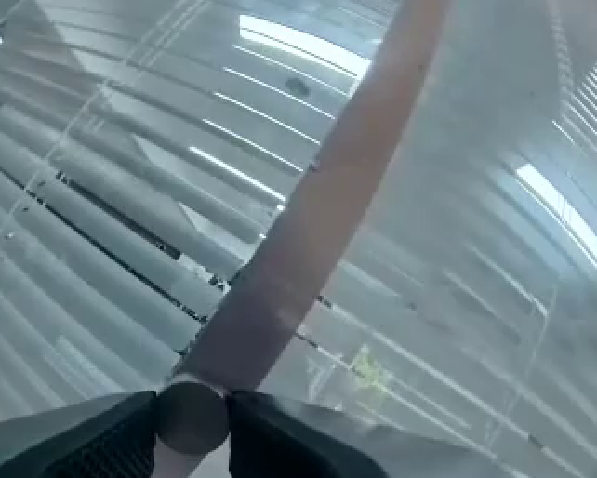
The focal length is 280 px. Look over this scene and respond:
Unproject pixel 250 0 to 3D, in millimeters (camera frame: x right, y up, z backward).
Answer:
(-23, 186, -185)

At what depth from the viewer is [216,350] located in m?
0.104

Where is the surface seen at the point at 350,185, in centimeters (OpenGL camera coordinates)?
(2.4, 2.4, -13.2)

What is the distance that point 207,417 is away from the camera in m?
0.089

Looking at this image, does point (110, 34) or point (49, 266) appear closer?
point (49, 266)

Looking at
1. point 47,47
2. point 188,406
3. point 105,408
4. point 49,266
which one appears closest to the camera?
point 105,408

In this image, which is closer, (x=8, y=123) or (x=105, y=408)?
(x=105, y=408)

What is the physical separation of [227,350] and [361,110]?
4.85 inches

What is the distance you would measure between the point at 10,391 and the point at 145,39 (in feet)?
0.904

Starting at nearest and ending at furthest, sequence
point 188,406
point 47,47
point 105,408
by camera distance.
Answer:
point 105,408 → point 188,406 → point 47,47

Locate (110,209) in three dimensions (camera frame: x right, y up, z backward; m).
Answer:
(-0.104, 0.019, -0.134)

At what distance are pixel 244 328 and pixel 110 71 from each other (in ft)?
0.676

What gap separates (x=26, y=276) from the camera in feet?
0.381

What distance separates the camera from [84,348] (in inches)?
4.51

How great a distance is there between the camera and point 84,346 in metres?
0.115

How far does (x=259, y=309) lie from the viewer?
0.116 m

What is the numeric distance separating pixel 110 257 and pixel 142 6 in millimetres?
227

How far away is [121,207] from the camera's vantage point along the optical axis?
0.135 metres

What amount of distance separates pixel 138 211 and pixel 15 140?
13.9 cm

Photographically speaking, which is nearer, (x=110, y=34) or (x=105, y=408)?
(x=105, y=408)

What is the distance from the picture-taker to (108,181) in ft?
0.454

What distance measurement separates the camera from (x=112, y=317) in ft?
0.399

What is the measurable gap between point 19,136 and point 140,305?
0.175m
